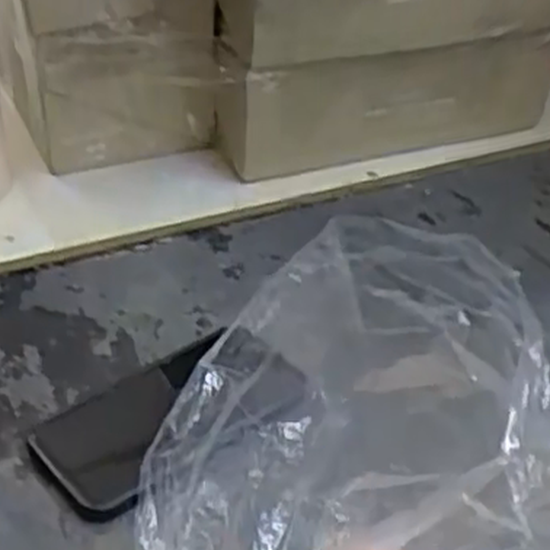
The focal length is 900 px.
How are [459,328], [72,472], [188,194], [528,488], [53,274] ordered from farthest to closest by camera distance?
[188,194] > [53,274] > [72,472] > [459,328] > [528,488]

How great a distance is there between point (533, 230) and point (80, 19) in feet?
1.26

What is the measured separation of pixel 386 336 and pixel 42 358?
309 mm

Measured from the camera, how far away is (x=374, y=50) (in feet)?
2.35

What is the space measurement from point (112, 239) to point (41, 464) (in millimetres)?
219

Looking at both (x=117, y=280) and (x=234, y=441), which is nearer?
(x=234, y=441)

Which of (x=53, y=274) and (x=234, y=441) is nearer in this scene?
(x=234, y=441)

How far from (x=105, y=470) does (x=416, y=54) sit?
16.49 inches

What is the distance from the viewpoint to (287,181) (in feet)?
2.42

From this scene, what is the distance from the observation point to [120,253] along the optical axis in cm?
68.5

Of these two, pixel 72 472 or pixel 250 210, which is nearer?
pixel 72 472

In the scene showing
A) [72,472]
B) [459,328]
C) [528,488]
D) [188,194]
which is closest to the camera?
[528,488]

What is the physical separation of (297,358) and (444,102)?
46.6cm

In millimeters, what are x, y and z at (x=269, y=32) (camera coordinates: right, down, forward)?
(-4, -191, 714)

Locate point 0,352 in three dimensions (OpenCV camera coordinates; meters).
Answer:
(-0.183, 0.052, 0.589)

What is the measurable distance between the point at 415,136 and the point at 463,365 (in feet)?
1.55

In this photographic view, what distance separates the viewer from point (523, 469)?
27.2cm

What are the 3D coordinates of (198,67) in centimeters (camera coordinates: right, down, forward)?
(-5.9, -16.0, 69.8)

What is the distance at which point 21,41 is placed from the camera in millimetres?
688

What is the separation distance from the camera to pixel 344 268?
0.34m

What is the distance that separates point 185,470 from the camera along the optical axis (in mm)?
315

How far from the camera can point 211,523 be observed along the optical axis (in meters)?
0.33

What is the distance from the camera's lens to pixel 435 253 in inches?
12.42
